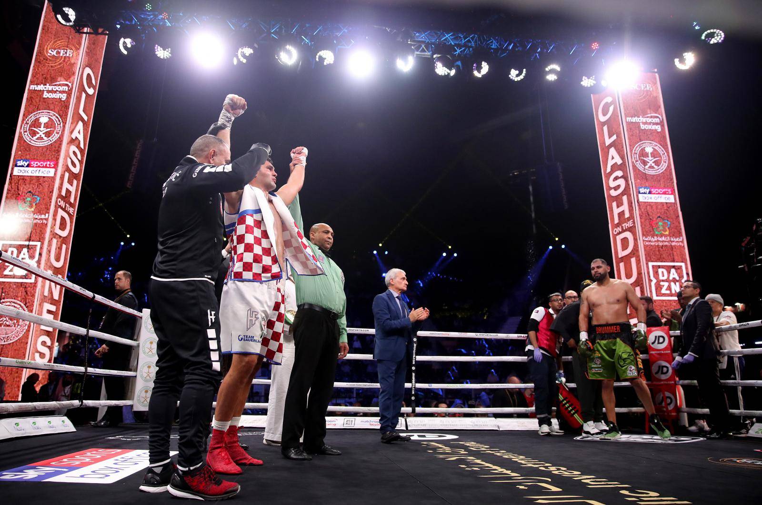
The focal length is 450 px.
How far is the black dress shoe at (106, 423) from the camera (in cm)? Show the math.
Edges: (92, 423), (118, 423)
Actual span parallel to the image plane: about 22.5 cm
Span in the image = 118 - 92 = 26 px
Depth = focal length * actual span / span in the image = 450 * 22.5 / 26 = 389.4 cm
